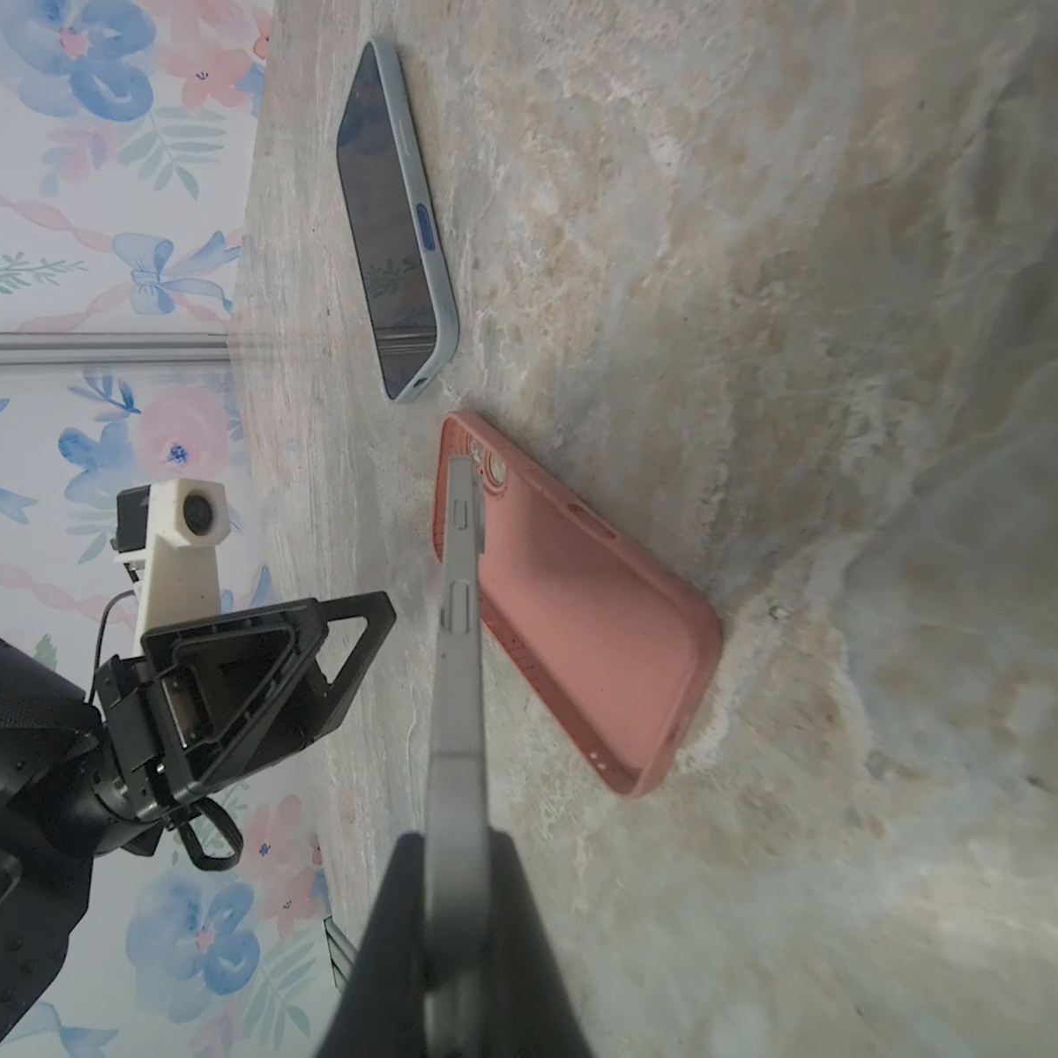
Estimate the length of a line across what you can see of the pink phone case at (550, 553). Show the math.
Physical size ≈ 15.5 cm
Edge pixels: (448, 418), (684, 730)
Size in the image = √((684 − 448)² + (730 − 418)²) = 391 px
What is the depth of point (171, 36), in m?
0.474
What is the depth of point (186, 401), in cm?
83.6
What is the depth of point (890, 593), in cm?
12.2
